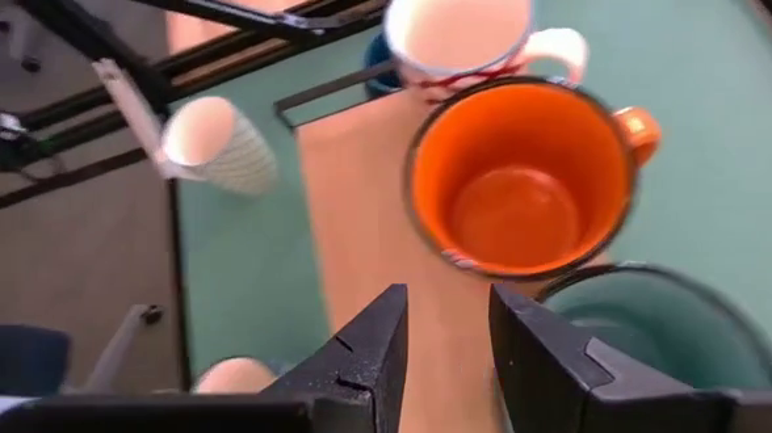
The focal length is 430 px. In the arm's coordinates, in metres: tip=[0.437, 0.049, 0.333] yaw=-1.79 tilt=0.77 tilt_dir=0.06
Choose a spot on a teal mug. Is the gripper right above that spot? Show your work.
Teal mug: at (657, 327)
Where the gripper would land: (516, 375)
Error right in the picture ≈ 0.084 m
Error up in the picture ≈ 0.016 m
Picture right, in the arm's axes = (cos(yaw), sin(yaw)) = (cos(-1.79), sin(-1.79)) = (-0.217, -0.976)
Picture up, in the arm's axes = (-sin(yaw), cos(yaw)) = (0.976, -0.217)
Move = error right · picture right + error up · picture up = 0.084 · (-0.217, -0.976) + 0.016 · (0.976, -0.217) = (-0.003, -0.085) m
Target = tip + move = (0.437, 0.049) + (-0.003, -0.085) = (0.434, -0.036) m
Distance to move = √((-0.003)² + (-0.085)²) = 0.085 m
Lined up (within 0.02 m)? 0.085 ≥ 0.02, so no
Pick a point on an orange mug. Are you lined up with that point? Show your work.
Orange mug: at (517, 177)
Where the gripper would land: (516, 375)
Error right in the picture ≈ 0.017 m
Error up in the picture ≈ 0.122 m
Picture right, in the arm's axes = (cos(yaw), sin(yaw)) = (cos(-1.79), sin(-1.79)) = (-0.217, -0.976)
Picture up, in the arm's axes = (-sin(yaw), cos(yaw)) = (0.976, -0.217)
Move = error right · picture right + error up · picture up = 0.017 · (-0.217, -0.976) + 0.122 · (0.976, -0.217) = (0.115, -0.043) m
Target = tip + move = (0.437, 0.049) + (0.115, -0.043) = (0.552, 0.006) m
Distance to move = √(0.115² + (-0.043)²) = 0.123 m
Lined up (within 0.02 m)? 0.123 ≥ 0.02, so no
